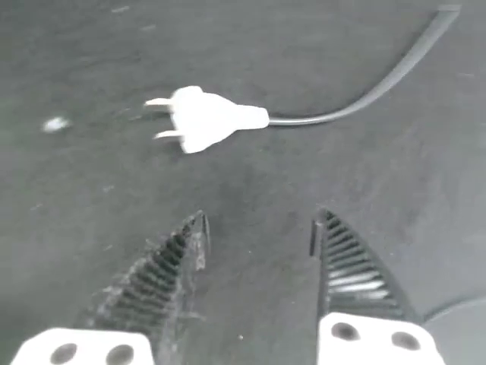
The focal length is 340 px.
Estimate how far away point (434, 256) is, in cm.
29.4
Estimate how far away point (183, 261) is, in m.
0.102
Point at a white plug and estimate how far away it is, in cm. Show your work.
Position in the image: (205, 118)
Endpoints: (197, 87), (217, 142)
Span in the image = sqrt((217 - 197)**2 + (142 - 87)**2) = 59 px
True span ~ 2.6 cm
Depth = focal length * true span / span in the image = 340 * 2.6 / 59 = 15.0 cm
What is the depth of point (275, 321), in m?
0.227
